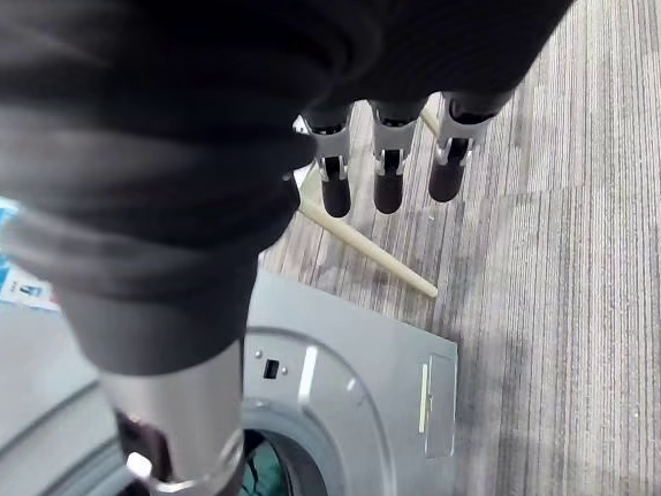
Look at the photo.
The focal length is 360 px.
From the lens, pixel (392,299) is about 80.2 centimeters away.
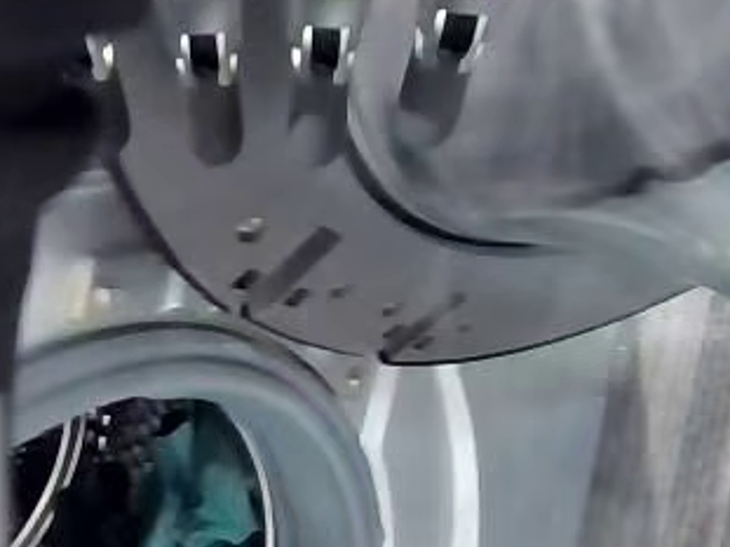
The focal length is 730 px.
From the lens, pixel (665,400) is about 64.5 centimeters away.
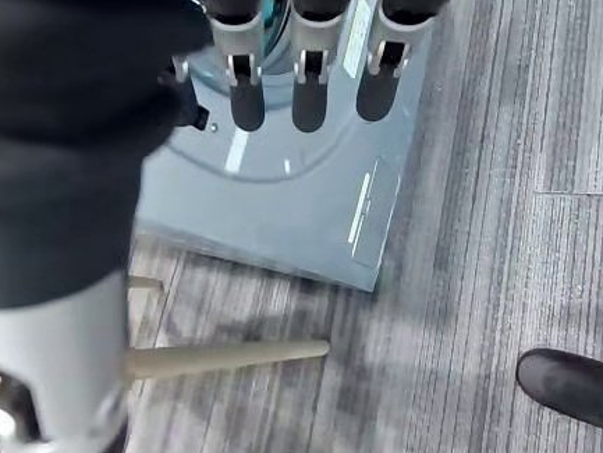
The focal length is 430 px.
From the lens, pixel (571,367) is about 48.7 centimeters away.
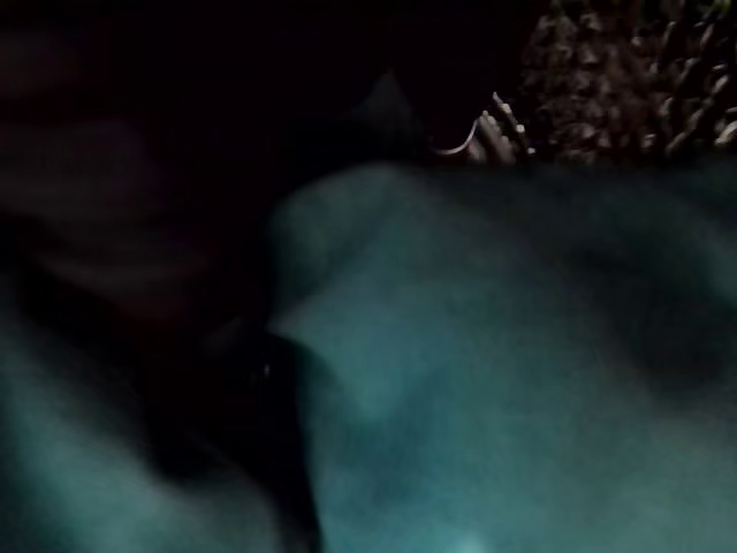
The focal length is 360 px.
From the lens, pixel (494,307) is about 6.2 centimeters away.
